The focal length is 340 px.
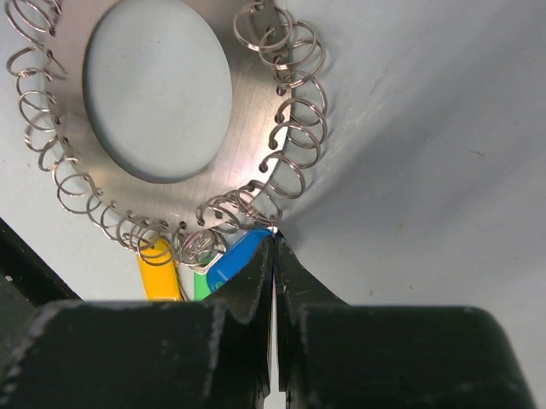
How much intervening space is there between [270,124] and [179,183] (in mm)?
60

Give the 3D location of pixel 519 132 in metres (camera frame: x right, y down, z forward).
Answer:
(0.089, -0.027, 0.120)

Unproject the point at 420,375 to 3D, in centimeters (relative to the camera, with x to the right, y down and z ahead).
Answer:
(1.3, 1.5, 3.0)

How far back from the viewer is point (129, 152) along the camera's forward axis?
0.589 ft

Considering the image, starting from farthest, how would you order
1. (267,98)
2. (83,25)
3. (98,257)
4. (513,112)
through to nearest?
1. (98,257)
2. (83,25)
3. (267,98)
4. (513,112)

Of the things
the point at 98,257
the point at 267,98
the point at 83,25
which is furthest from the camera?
the point at 98,257

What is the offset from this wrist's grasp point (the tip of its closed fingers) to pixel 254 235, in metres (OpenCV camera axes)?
(-0.009, -0.003, 0.010)

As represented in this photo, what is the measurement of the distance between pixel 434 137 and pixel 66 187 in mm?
206

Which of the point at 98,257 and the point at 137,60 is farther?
the point at 98,257

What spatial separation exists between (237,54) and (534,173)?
12.7 centimetres

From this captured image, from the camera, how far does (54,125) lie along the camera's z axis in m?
0.192

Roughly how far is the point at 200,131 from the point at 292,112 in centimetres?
4.7

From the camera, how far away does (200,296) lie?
0.186 meters

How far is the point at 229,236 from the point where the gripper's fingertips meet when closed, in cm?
3.3

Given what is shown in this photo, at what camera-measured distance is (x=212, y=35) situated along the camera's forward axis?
147 millimetres

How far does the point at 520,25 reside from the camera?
0.112 m

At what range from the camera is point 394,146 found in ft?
0.445

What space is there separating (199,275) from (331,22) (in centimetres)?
13.8

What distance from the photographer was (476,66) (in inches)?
4.69

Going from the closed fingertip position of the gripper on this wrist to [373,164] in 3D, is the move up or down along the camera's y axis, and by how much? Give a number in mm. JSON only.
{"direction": "up", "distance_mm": 35}

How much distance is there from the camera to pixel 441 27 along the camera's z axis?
0.119 meters

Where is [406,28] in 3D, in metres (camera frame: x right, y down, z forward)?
(0.048, -0.066, 0.123)

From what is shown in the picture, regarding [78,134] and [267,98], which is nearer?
[267,98]

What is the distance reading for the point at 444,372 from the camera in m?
0.030

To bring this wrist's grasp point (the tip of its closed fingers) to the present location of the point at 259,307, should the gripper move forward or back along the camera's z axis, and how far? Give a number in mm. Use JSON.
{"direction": "back", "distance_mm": 74}

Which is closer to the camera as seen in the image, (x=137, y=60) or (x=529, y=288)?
(x=529, y=288)
